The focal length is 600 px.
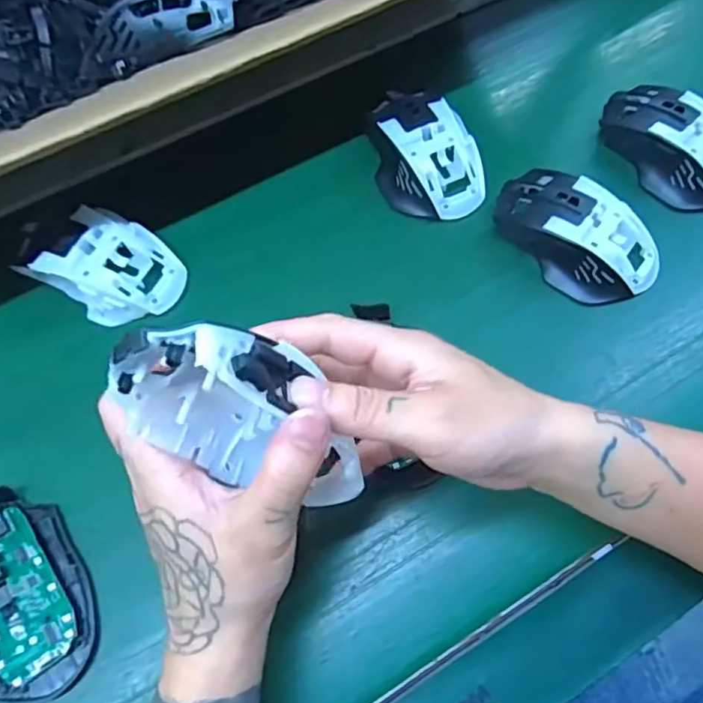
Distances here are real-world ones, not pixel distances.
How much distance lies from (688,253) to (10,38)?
1.467ft

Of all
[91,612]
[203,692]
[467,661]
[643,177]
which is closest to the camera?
[203,692]

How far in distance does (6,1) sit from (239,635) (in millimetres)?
386

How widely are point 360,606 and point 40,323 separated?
27.2cm

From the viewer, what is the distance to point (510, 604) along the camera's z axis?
0.324m

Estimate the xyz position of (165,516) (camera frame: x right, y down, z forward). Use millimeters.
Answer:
(-74, 69, 257)

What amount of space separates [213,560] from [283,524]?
0.035m

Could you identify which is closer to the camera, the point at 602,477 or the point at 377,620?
the point at 602,477

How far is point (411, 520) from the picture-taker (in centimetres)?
34.4

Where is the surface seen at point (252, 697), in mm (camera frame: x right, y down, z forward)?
(-42, 155, 269)

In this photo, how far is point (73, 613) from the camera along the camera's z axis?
341mm

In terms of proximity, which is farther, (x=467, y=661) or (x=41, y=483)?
(x=41, y=483)

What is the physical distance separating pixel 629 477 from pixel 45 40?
0.418m

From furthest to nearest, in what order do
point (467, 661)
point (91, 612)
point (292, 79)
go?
point (292, 79), point (91, 612), point (467, 661)

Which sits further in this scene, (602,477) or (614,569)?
(614,569)

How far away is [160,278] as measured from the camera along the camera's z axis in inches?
16.26

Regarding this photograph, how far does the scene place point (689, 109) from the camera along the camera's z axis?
1.272ft

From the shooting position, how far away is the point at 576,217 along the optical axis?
36.8cm

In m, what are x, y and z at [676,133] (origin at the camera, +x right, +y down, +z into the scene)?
(0.224, -0.149, 0.384)

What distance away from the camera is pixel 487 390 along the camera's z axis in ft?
0.805

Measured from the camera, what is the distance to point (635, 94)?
0.420 metres

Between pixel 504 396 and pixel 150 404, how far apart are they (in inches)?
5.74

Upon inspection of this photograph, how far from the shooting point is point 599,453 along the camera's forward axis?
252 mm
